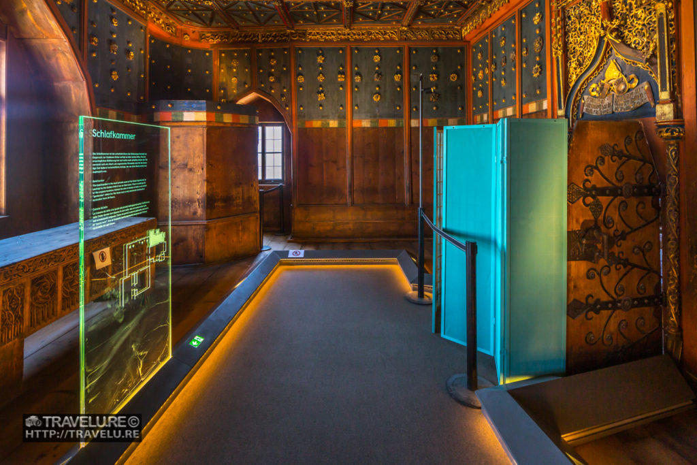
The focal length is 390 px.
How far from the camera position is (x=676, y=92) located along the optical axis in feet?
9.23

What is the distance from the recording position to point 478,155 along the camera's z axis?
250 centimetres

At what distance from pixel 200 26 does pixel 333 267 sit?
5.33m

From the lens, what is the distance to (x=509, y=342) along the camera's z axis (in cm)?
224

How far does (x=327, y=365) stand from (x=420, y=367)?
24.1 inches

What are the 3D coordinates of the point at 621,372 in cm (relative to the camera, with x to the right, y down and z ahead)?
(165, 85, 238)

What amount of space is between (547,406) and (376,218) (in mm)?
5948

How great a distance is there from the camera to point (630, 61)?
3.45 metres

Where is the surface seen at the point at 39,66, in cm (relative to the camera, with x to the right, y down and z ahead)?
(-363, -195, 461)

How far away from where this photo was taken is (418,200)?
25.8 feet

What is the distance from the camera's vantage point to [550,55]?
516 centimetres

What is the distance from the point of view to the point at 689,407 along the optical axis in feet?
7.89

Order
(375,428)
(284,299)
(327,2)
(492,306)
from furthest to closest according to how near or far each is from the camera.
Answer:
1. (327,2)
2. (284,299)
3. (492,306)
4. (375,428)

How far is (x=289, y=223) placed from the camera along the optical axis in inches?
368

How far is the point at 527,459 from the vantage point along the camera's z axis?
1.63m

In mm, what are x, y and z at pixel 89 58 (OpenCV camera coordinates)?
(-3311, -2219, 5023)

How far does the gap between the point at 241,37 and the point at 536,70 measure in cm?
531

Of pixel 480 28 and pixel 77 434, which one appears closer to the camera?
pixel 77 434

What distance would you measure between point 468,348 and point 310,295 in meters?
2.21

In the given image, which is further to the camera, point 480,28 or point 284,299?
point 480,28

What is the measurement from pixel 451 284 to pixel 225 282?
116 inches

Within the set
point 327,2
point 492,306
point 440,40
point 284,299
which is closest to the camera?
point 492,306

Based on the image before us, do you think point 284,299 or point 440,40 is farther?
point 440,40
